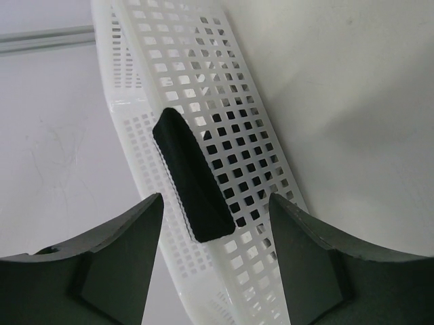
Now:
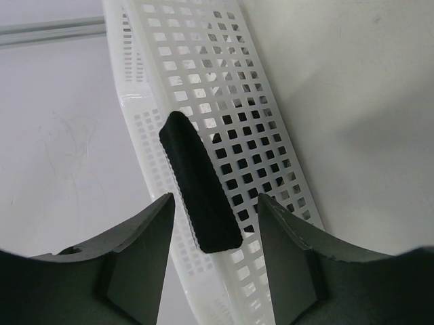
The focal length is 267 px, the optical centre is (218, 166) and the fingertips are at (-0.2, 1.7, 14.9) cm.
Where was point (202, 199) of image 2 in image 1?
[196, 188]
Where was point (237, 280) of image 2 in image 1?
[231, 268]
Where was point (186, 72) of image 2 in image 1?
[176, 74]
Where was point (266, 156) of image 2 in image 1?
[254, 152]
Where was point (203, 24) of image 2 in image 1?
[190, 28]
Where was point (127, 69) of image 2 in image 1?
[116, 75]
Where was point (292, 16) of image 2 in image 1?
[274, 21]
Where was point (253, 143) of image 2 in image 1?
[242, 140]
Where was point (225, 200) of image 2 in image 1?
[219, 192]
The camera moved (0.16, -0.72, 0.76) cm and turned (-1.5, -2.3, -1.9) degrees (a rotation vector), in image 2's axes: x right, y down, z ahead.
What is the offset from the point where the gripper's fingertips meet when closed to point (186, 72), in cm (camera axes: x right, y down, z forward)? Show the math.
Match in image 1: (176, 74)
Lens distortion: small
Corrected for the turn = (176, 74) rotated by (1.5, 2.3, 1.9) degrees = (190, 65)
Parallax in y = 65 - 72 = -7 px, too small to triangulate
Estimated depth: about 16.9 cm
Right of the camera = (x - centre x) * depth / focal length = (186 - 218) * 16.9 / 267 = -2.0 cm
Down from the camera = (y - centre y) * depth / focal length = (72 - 166) * 16.9 / 267 = -5.9 cm
From the fingertips = (right, down, depth) - fingertips = (-2.0, -5.9, 16.9) - (-0.2, 1.7, 14.9) = (-1.8, -7.6, 2.0) cm
Would closing now pinch that exact spot? no
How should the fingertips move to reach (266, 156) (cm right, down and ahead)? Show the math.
Match in image 1: (254, 152)
Lens distortion: small, but there's too little parallax to triangulate reliably
Estimated depth: about 19.5 cm
Right of the camera = (x - centre x) * depth / focal length = (266 - 218) * 19.5 / 267 = 3.5 cm
Down from the camera = (y - centre y) * depth / focal length = (156 - 166) * 19.5 / 267 = -0.7 cm
From the fingertips = (right, down, depth) - fingertips = (3.5, -0.7, 19.5) - (-0.2, 1.7, 14.9) = (3.7, -2.4, 4.6) cm
Would closing now pinch that exact spot? no
